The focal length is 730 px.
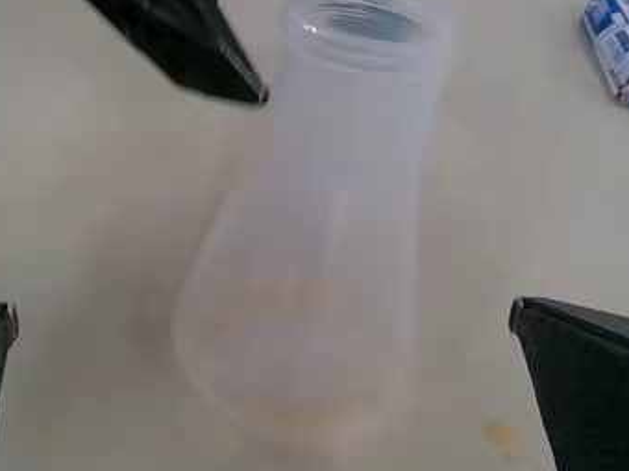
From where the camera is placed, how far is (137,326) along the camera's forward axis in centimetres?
26.9

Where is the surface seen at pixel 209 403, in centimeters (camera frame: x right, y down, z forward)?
(-3.6, 5.8, 24.8)

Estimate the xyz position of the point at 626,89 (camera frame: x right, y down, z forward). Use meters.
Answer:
(0.198, -0.093, 0.495)

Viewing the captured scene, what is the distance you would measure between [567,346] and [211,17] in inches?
6.16

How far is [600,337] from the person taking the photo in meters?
0.085

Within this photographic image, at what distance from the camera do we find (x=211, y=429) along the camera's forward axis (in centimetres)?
24.0

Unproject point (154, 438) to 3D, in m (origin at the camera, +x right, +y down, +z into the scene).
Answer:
(-0.052, 0.067, 0.233)

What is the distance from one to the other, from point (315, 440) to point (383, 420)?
0.027 metres

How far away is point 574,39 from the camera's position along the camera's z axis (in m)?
0.579

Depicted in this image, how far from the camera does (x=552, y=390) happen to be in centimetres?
9.5

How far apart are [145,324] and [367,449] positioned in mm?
93

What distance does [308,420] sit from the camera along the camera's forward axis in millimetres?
251

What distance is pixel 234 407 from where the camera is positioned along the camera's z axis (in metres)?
0.249

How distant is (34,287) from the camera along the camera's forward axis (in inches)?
10.85

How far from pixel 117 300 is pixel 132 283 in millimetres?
11

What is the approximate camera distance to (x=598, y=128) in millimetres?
473
